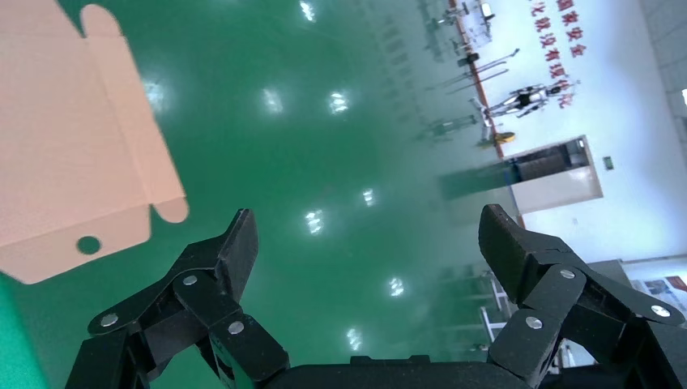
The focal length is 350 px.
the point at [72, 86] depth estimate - 40.6 cm
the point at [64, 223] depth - 37.3 cm
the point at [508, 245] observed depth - 12.4 cm
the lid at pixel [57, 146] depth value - 38.1 cm
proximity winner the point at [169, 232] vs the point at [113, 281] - The point at [113, 281]
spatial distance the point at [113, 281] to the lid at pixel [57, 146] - 16.1 cm
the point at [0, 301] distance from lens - 32.9 cm
